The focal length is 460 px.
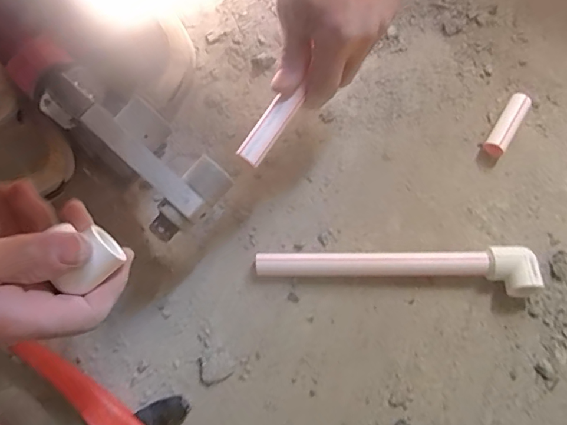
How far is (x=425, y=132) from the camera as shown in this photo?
18.20 inches

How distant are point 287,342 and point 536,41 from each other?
40.2cm

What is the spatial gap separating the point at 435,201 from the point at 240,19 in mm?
279

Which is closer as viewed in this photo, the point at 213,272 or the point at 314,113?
the point at 213,272

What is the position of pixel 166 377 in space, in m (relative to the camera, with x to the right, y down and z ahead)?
(-0.102, 0.144, 0.403)

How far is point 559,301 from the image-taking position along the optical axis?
0.410 metres

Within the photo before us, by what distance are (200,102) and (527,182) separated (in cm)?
33.5

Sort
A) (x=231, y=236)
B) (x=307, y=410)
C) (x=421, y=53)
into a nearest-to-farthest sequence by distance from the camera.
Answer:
1. (x=307, y=410)
2. (x=231, y=236)
3. (x=421, y=53)

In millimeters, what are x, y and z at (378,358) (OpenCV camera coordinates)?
(83, 128, 406)

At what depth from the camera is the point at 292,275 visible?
424mm

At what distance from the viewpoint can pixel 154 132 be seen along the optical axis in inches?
14.80

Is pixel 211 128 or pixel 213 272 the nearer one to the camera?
pixel 213 272

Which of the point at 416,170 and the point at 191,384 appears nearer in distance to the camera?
the point at 191,384

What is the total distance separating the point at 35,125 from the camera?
413 millimetres

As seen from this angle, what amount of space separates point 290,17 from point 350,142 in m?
0.159

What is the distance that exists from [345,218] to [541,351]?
0.205 m

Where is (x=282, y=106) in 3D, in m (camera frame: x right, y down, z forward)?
(-0.001, -0.084, 0.365)

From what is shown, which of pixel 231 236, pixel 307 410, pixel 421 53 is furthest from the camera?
pixel 421 53

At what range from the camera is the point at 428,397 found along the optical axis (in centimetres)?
39.6

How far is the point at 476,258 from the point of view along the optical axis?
0.406 meters

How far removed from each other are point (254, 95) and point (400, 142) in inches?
6.16

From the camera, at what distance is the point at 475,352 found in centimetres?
40.4

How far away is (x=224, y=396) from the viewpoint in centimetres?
40.0
